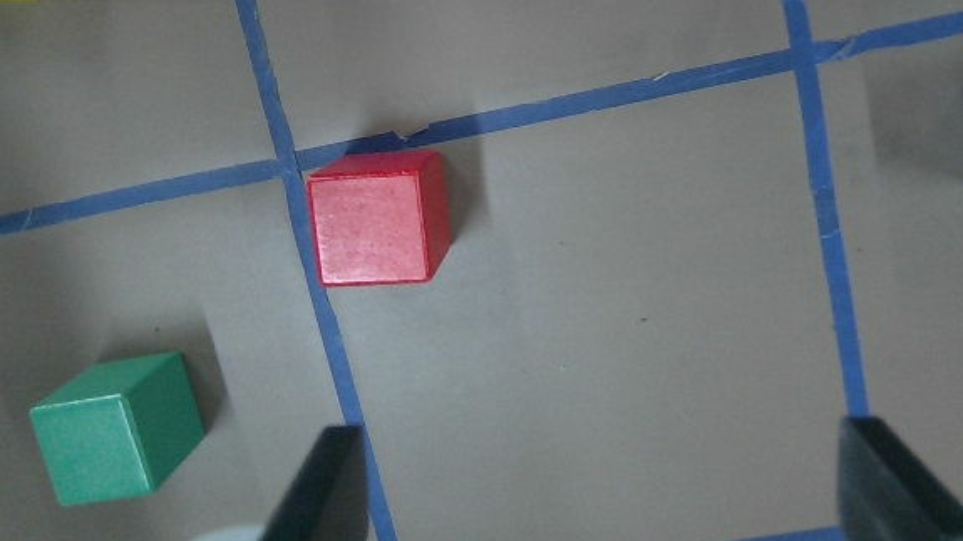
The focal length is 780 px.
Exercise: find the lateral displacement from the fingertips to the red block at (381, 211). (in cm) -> Around 7.8 cm to the left.
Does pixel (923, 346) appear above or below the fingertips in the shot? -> Pixel (923, 346) appears above the fingertips in the shot.
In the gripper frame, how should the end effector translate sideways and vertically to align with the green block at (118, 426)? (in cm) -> Move 20.0 cm to the left and 8.2 cm down.
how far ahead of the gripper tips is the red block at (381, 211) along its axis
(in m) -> 0.164 m from the fingertips.
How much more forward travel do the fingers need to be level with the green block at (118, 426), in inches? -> Roughly 7.0 in.
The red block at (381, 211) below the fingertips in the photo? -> No.
